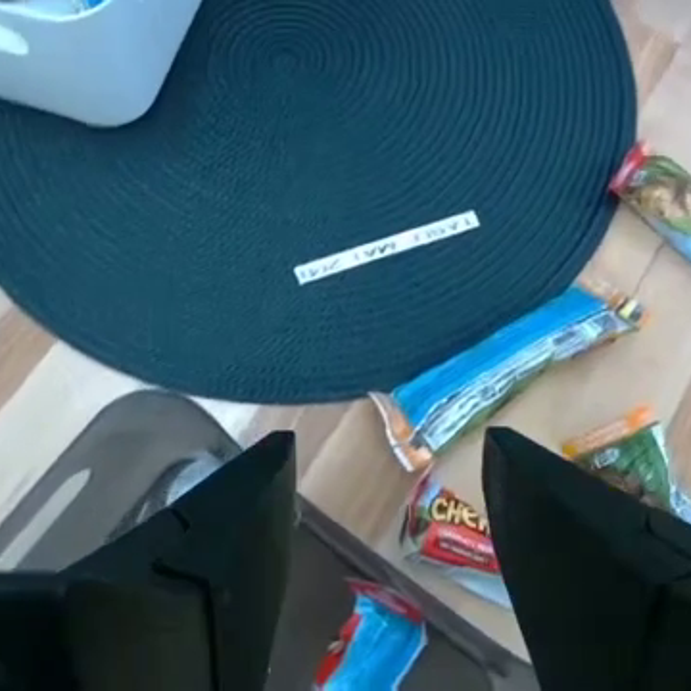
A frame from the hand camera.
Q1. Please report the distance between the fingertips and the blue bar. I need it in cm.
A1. The gap is 15.5 cm.

